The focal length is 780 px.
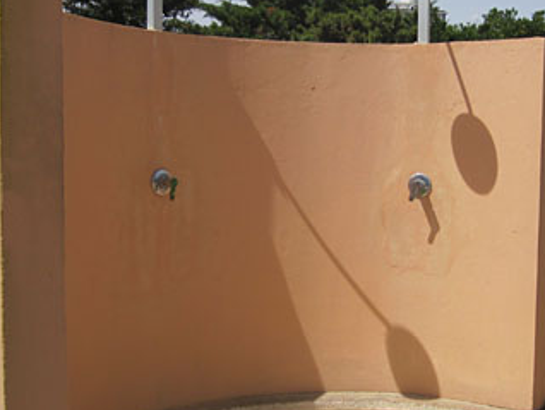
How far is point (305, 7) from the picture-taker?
1197 inches

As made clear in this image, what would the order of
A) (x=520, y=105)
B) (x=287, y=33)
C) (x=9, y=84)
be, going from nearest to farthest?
(x=9, y=84), (x=520, y=105), (x=287, y=33)

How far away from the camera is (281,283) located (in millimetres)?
6797

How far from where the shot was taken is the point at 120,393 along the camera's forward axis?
6.04 meters

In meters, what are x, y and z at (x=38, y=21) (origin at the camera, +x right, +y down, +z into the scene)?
(-1.02, -0.80, 3.56)

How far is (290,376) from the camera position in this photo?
687 cm

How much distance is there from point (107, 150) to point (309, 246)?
6.42ft

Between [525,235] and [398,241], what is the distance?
3.67 ft

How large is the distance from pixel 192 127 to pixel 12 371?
3.23 meters

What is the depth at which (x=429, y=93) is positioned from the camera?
6.54 m

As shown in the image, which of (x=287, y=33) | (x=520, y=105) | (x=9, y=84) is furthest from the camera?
(x=287, y=33)

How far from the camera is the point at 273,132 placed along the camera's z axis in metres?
6.72

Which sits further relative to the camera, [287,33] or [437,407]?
[287,33]

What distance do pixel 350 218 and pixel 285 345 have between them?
1.24 metres

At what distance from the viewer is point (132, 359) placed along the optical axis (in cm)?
611

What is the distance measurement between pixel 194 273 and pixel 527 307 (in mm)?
2713

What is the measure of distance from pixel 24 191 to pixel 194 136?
3001mm

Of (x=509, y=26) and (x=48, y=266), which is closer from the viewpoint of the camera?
(x=48, y=266)

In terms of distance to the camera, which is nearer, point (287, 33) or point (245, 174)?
point (245, 174)

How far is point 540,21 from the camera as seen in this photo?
3252cm

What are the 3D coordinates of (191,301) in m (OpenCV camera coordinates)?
(-0.66, 0.78, 6.48)

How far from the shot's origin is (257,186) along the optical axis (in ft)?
22.0

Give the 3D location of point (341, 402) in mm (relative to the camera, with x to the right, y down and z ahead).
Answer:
(596, 1689, 6665)
